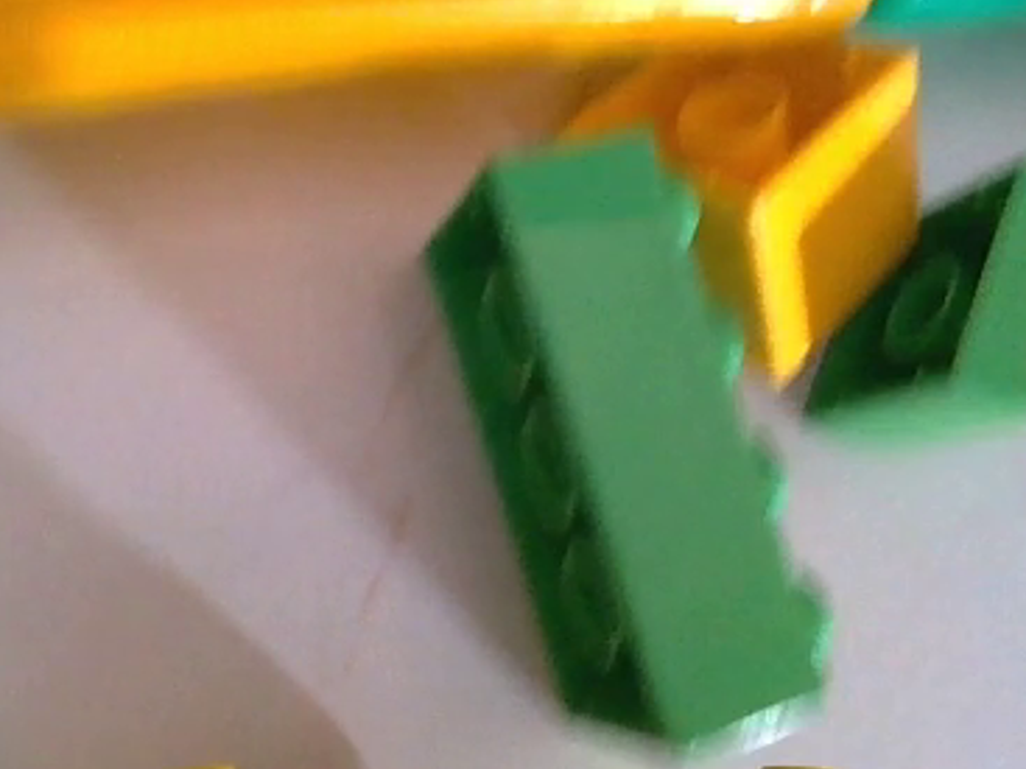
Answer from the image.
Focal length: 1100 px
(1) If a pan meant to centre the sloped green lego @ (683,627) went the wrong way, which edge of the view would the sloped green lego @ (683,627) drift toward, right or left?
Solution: right
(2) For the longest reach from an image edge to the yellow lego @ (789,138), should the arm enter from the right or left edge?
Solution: left
